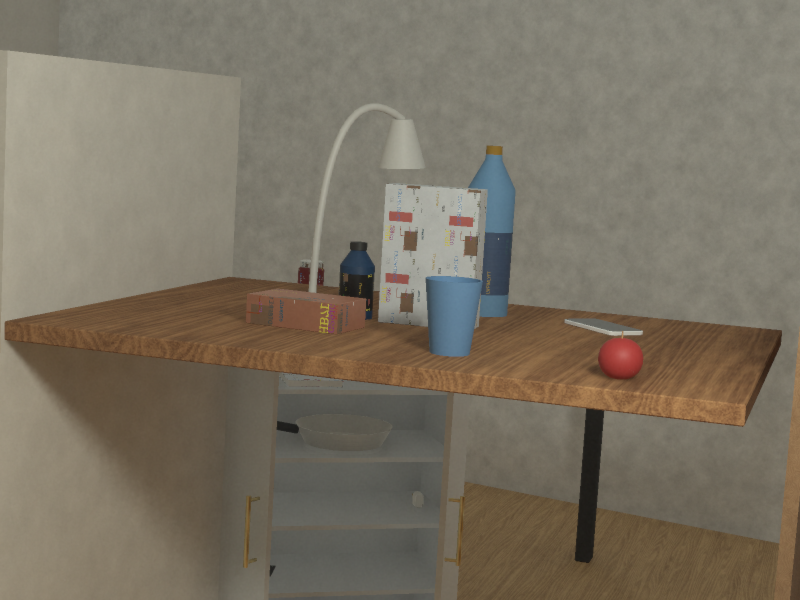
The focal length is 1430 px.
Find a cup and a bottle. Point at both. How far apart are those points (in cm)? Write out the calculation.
Cup: at (452, 313), depth ≈ 212.9 cm
Bottle: at (358, 275), depth ≈ 246.9 cm
Difference across the image ≈ 16.2 cm
Depth difference = 246.9 - 212.9 = 34.0 cm
Total distance = √(difference across the image² + depth difference²) = √(16.2² + 34.0²) = 37.7 cm
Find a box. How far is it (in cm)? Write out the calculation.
Position in the image: (306, 311)
Opposite edges: (247, 304), (364, 317)
Apparent size = √((364 - 247)² + (317 - 304)²) = 118 px
Physical size ≈ 19.4 cm
Distance = focal length × physical size / apparent size = 1430 × 19.4 / 118 = 235.1 cm
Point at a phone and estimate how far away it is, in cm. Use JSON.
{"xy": [603, 327], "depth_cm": 250.6}
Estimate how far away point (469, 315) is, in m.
2.140
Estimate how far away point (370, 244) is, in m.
5.357
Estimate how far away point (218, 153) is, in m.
2.908
